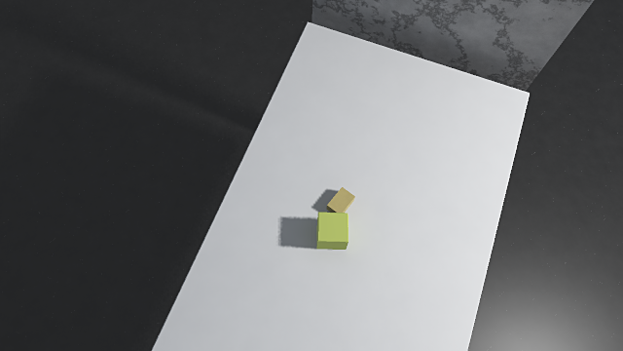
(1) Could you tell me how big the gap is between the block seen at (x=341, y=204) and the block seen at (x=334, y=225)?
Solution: 7 mm
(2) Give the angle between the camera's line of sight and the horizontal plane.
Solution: 67 deg
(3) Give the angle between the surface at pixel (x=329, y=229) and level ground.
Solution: 0 deg
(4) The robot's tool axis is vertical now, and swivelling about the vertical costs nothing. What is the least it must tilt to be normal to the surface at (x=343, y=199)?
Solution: 1 deg
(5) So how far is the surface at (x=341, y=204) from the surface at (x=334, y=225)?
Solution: 72 mm
